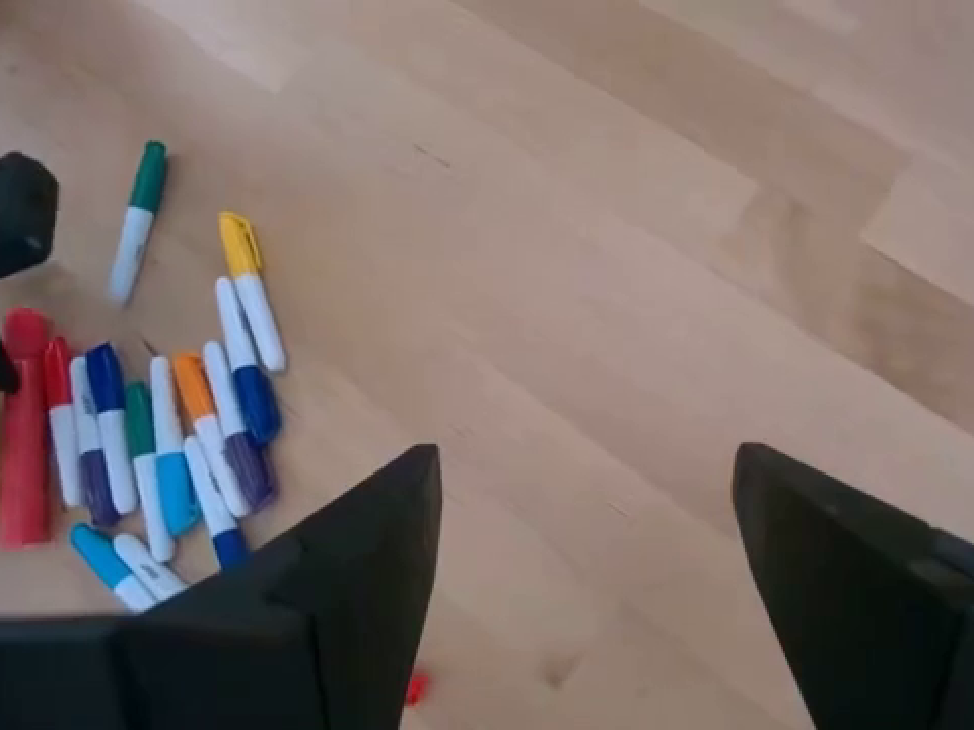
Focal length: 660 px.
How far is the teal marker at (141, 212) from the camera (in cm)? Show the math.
True size ~ 8.8 cm
Edge pixels: (116, 302), (161, 142)
Size in the image = sqrt((161 - 116)**2 + (302 - 142)**2) = 166 px
Distance from the camera = focal length * true size / size in the image = 660 * 8.8 / 166 = 35.0 cm
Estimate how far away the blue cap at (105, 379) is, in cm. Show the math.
True size ~ 3.3 cm
Edge pixels: (100, 346), (111, 408)
Size in the image = sqrt((111 - 100)**2 + (408 - 346)**2) = 63 px
Distance from the camera = focal length * true size / size in the image = 660 * 3.3 / 63 = 34.6 cm
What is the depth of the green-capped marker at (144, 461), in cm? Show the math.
True size ~ 8.7 cm
Edge pixels: (132, 384), (161, 560)
Size in the image = sqrt((161 - 132)**2 + (560 - 384)**2) = 178 px
Distance from the camera = focal length * true size / size in the image = 660 * 8.7 / 178 = 32.3 cm
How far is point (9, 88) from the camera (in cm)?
38.4
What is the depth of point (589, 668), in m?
0.28
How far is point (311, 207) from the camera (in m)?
0.34
